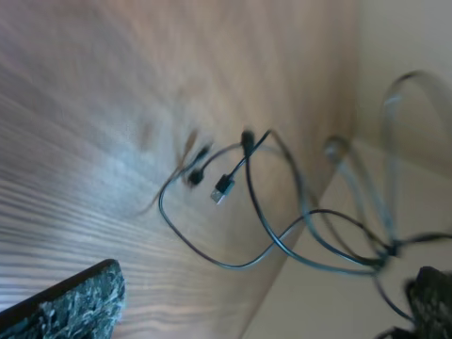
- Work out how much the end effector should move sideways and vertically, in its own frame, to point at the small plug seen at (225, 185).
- Left 0.065 m and down 0.131 m.
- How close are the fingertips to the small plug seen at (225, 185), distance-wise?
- Approximately 0.331 m.
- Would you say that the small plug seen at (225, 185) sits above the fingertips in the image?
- Yes.
